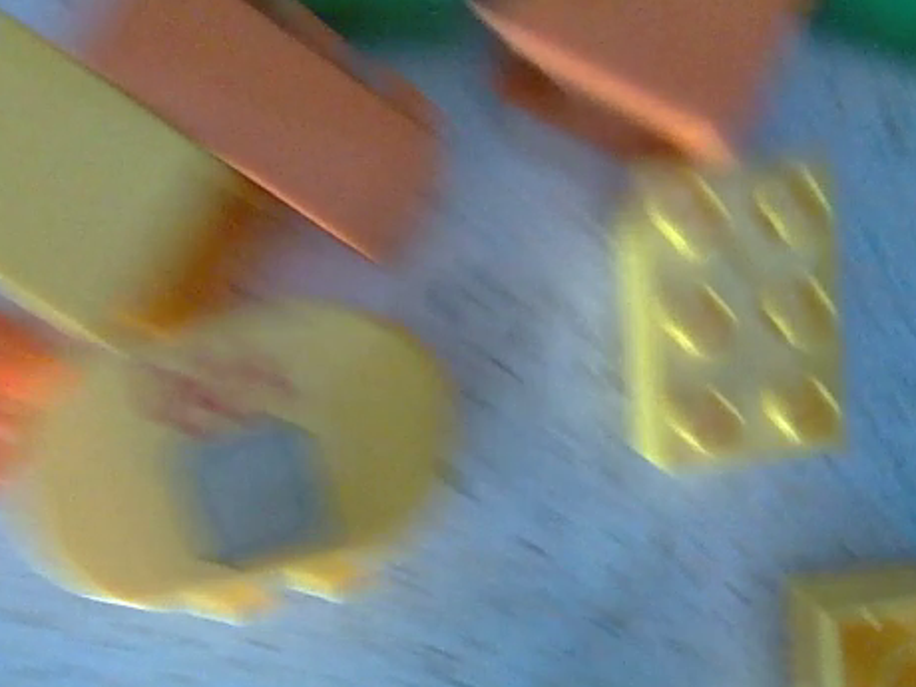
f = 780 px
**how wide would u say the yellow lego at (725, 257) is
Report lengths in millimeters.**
My estimate is 34 millimeters.

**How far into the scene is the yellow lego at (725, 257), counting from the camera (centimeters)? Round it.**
It's about 12 centimeters away.

